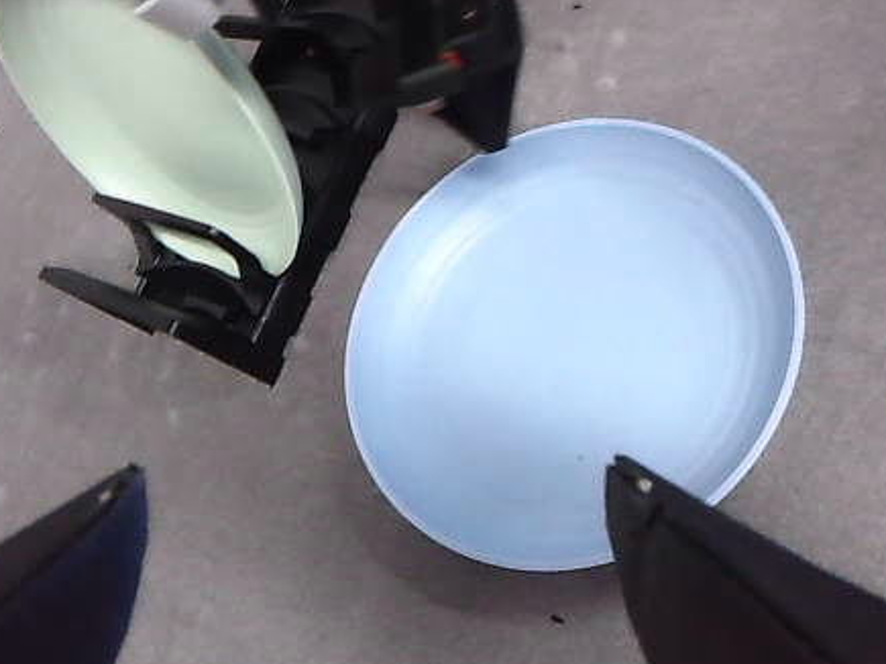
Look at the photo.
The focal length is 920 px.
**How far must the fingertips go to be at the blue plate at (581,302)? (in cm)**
28.5

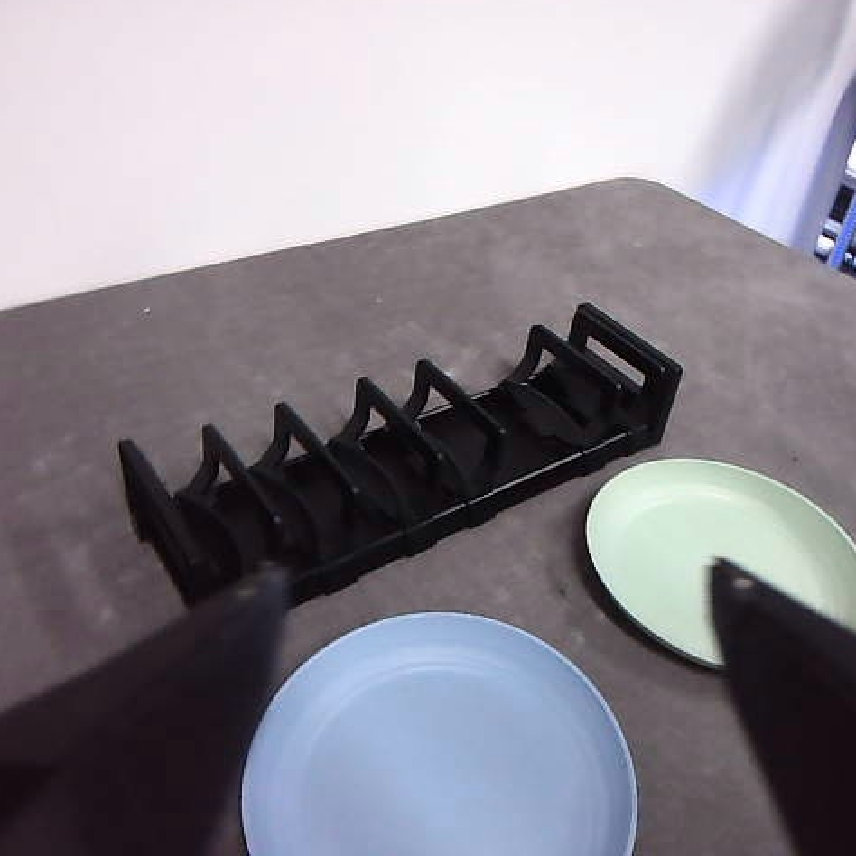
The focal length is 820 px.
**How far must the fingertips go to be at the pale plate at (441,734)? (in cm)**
35.5

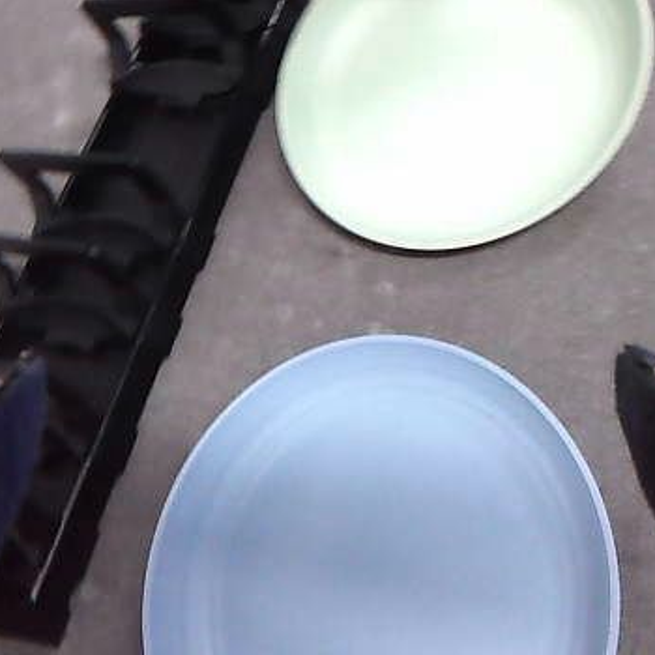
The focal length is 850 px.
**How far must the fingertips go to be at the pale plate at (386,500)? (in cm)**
25.8

